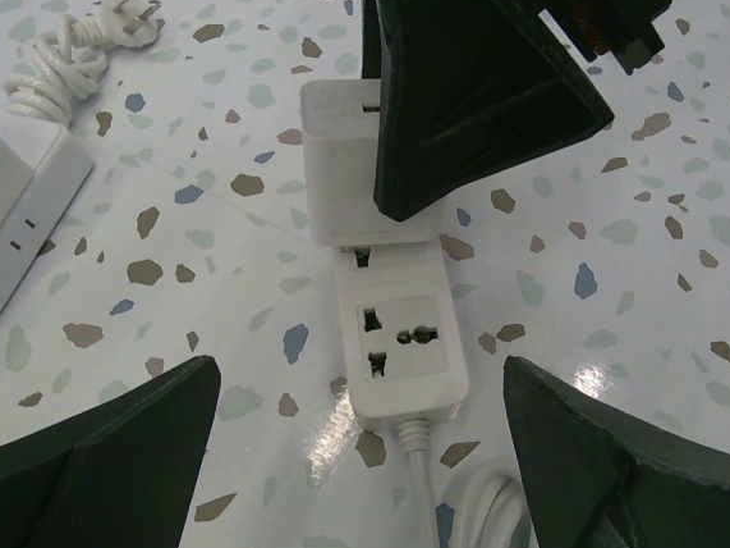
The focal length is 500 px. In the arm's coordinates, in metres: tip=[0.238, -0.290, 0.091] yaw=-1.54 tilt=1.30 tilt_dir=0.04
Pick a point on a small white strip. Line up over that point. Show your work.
Small white strip: at (409, 391)
Spot straight below the gripper: (370, 406)
Offset right in the picture ≈ 0.015 m
Offset up in the picture ≈ 0.006 m
Picture right, in the arm's axes = (cos(yaw), sin(yaw)) = (cos(-1.54), sin(-1.54)) = (0.031, -1.000)
Picture up, in the arm's axes = (-sin(yaw), cos(yaw)) = (1.000, 0.031)
Move = offset right * picture right + offset up * picture up = 0.015 * (0.031, -1.000) + 0.006 * (1.000, 0.031) = (0.006, -0.015) m
Target = tip + move = (0.238, -0.290) + (0.006, -0.015) = (0.244, -0.305) m
Length of the move = sqrt(0.006^2 + (-0.015)^2) = 0.016 m
Lined up before moving (within 0.02 m)? 0.016 < 0.02, so yes
